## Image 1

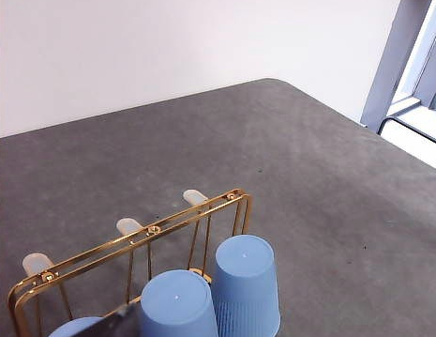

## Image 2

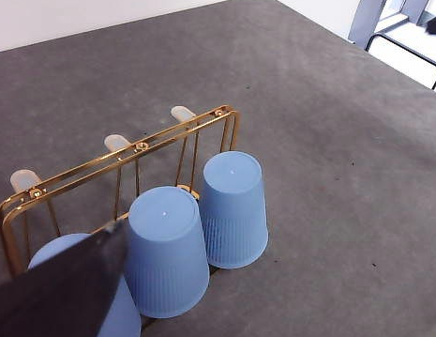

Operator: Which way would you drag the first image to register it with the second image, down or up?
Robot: up
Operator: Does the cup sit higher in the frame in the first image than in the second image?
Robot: no
